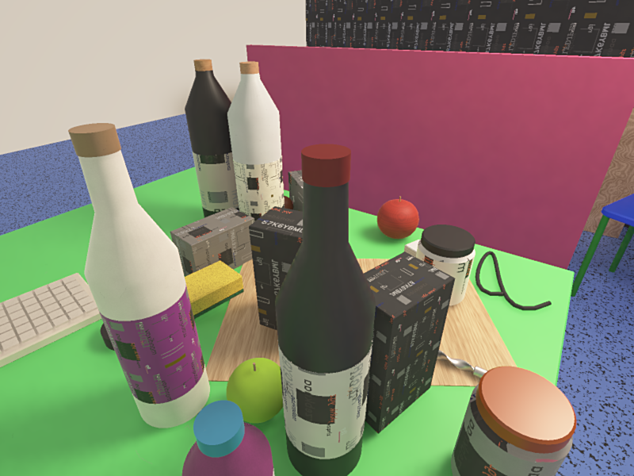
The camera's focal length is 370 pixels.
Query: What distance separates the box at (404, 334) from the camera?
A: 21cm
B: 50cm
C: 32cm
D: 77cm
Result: C
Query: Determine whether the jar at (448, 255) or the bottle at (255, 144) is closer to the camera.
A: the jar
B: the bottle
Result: A
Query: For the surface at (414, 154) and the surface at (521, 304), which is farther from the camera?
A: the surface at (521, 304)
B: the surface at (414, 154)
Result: B
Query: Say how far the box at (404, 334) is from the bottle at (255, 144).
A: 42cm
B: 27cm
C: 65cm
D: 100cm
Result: A
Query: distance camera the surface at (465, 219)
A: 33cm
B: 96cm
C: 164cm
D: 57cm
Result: B
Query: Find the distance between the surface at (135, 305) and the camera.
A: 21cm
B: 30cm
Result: B
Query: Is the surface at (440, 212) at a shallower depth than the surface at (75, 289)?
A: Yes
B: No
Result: B
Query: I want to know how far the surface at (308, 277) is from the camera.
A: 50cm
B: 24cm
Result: B
